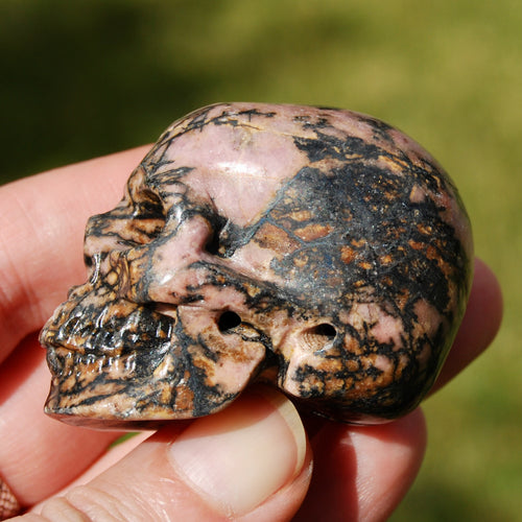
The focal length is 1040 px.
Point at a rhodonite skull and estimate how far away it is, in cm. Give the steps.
Pixel: (266, 273)
Endpoints: (44, 341), (464, 213)
Apparent span = √((464 − 44)² + (341 − 213)²) = 439 px
True span ≈ 4.9 cm
Distance = focal length × true span / apparent span = 1040 × 4.9 / 439 = 11.6 cm
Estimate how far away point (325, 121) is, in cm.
12.1
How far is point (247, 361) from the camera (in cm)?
11.5
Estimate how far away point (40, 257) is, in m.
0.152
